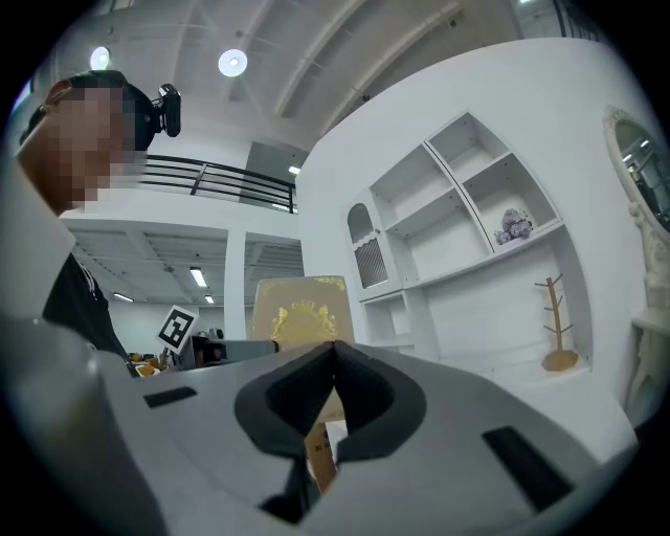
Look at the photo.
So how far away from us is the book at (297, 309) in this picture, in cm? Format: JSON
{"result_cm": 24.5}
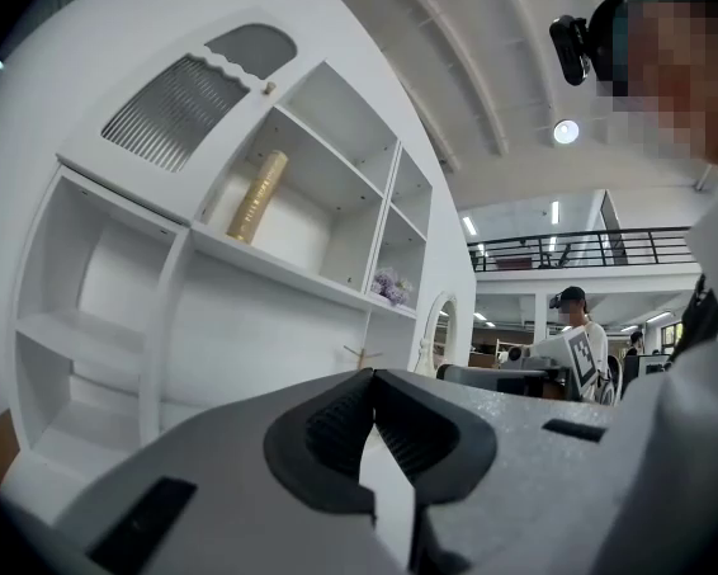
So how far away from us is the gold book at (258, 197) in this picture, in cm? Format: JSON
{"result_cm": 33.1}
